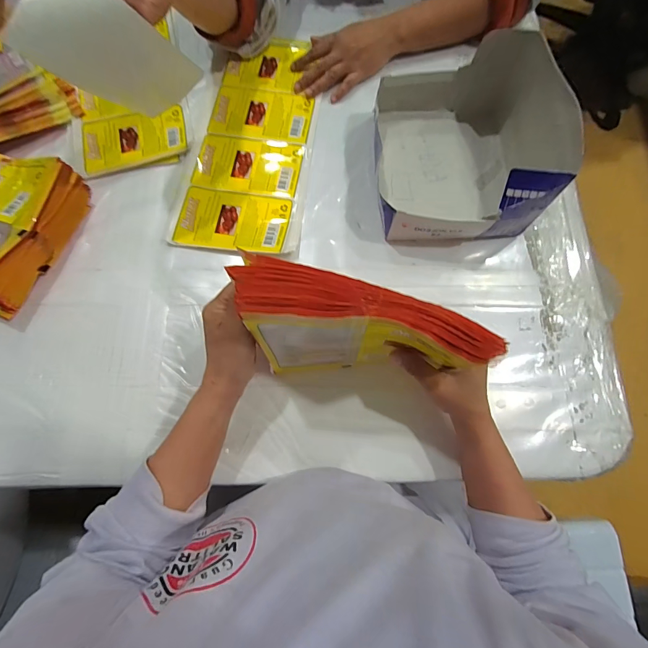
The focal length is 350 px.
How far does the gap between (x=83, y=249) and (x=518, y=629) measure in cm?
54.7

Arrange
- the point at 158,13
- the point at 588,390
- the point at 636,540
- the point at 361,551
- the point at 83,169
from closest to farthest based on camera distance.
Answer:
1. the point at 361,551
2. the point at 158,13
3. the point at 588,390
4. the point at 83,169
5. the point at 636,540

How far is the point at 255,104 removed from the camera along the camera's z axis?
1.635ft

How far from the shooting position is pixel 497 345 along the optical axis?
0.765 feet

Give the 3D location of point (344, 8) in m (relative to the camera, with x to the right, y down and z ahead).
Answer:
(0.032, -0.495, 0.554)

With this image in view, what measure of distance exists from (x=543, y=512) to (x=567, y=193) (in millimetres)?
386

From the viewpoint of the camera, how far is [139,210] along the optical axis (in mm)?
461

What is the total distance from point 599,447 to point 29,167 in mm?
743

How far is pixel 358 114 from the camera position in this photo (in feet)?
1.599

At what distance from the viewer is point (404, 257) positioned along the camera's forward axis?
17.19 inches

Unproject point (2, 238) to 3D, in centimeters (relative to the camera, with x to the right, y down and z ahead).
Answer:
(-36.3, -9.7, 39.9)

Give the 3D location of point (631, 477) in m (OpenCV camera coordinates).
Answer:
(1.036, 0.515, 1.190)

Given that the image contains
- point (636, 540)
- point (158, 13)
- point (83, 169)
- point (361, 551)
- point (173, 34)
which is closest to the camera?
point (361, 551)

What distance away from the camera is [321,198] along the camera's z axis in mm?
459

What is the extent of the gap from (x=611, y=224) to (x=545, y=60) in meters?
1.258

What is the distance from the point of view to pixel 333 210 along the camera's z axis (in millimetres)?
454

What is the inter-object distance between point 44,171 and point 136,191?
0.096 metres

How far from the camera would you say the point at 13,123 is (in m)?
0.466

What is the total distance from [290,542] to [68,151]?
0.550m

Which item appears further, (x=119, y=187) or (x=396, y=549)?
(x=119, y=187)

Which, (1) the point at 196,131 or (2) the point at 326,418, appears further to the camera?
(1) the point at 196,131

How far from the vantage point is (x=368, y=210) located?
45.4cm
